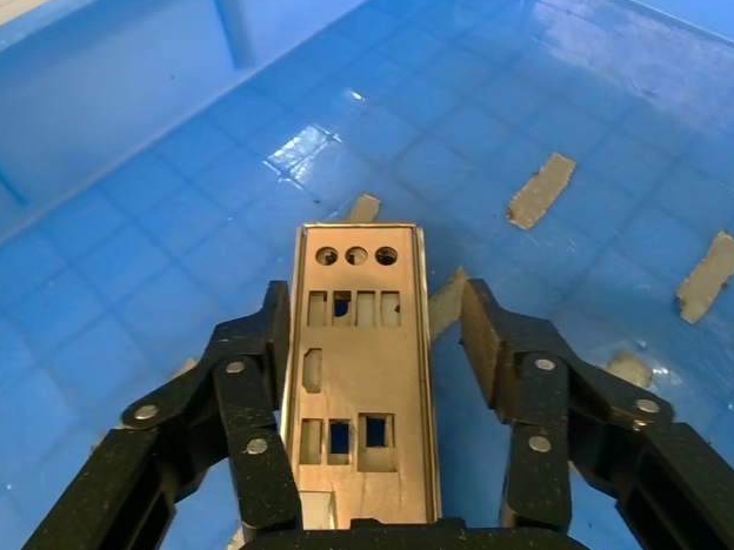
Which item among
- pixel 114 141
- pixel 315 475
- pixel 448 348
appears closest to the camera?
pixel 315 475

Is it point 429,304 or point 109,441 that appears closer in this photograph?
point 109,441

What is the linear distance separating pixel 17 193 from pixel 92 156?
34mm

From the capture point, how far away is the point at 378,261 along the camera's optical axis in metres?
0.192

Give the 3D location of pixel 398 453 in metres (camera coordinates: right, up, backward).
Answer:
(0.009, -0.054, -0.154)

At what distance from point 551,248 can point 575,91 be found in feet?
0.321

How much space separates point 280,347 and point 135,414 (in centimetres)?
4.5

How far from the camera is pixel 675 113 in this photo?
0.813 feet

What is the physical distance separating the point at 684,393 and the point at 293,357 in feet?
0.437

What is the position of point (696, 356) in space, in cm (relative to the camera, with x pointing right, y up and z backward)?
(11.6, -2.9, -18.4)

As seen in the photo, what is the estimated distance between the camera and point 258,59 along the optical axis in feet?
0.859

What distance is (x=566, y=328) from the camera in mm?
191

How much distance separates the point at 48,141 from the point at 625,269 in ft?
0.777

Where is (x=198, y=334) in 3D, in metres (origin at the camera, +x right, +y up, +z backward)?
(-0.064, -0.022, -0.190)

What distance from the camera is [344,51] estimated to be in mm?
276

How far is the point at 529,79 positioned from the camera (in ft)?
0.862

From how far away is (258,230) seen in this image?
0.215 meters

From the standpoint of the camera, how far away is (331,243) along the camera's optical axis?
0.632 ft

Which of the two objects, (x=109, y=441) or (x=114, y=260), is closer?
(x=109, y=441)

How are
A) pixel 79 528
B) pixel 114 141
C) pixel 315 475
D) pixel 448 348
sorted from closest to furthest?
pixel 79 528
pixel 315 475
pixel 448 348
pixel 114 141

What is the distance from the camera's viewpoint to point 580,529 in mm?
157

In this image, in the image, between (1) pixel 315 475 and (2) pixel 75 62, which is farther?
(2) pixel 75 62

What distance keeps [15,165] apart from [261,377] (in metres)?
0.155
